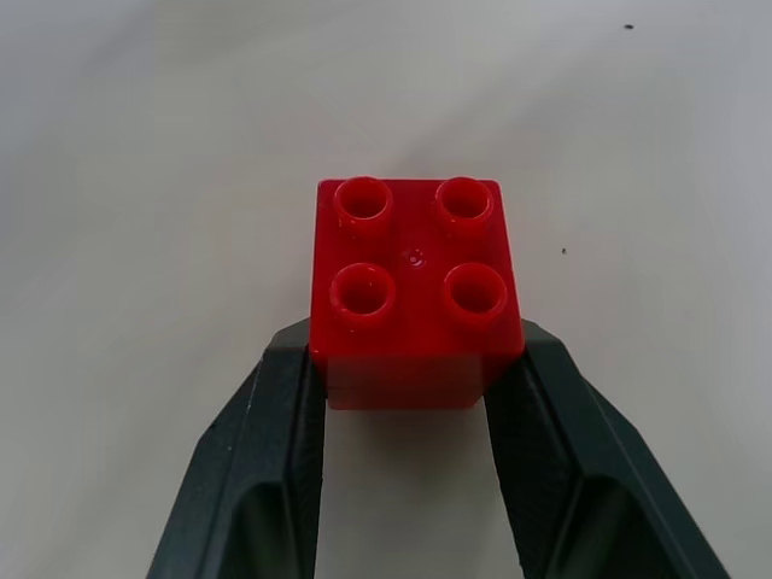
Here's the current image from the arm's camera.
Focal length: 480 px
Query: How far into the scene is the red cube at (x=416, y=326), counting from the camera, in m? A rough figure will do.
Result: 0.07 m.
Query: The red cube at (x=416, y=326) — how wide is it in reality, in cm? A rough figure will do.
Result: 3 cm.
